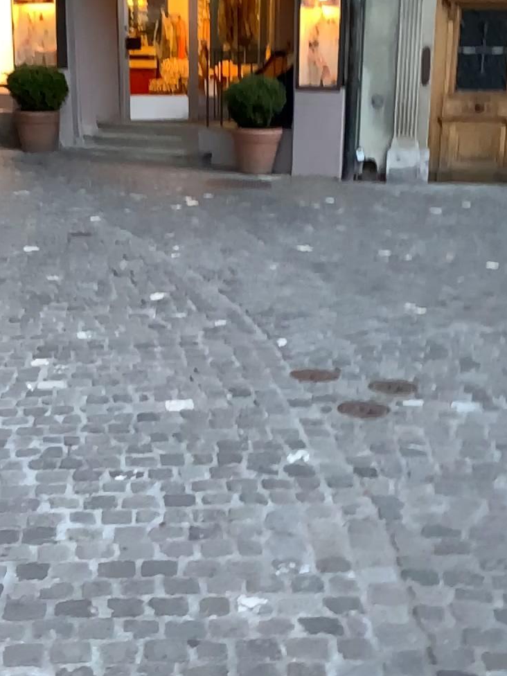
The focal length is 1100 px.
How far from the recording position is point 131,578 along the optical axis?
2.76 m

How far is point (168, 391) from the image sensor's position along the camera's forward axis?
427cm

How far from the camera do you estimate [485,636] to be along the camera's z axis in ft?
8.36

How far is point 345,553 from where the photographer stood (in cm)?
295

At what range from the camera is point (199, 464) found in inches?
139

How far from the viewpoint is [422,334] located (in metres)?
4.82

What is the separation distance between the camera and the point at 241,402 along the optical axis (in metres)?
4.16

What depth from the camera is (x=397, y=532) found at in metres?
3.09
